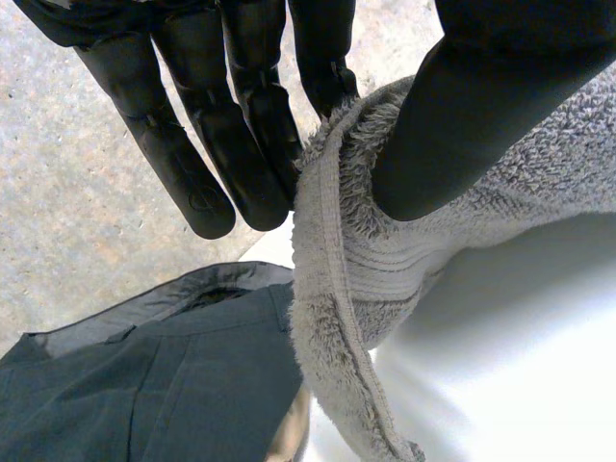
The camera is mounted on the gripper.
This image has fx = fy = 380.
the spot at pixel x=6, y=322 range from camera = 516 mm.
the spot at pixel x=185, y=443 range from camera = 214 mm.
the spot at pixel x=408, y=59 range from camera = 725 mm.
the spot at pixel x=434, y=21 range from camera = 735 mm.
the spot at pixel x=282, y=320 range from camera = 326 mm.
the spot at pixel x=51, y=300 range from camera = 535 mm.
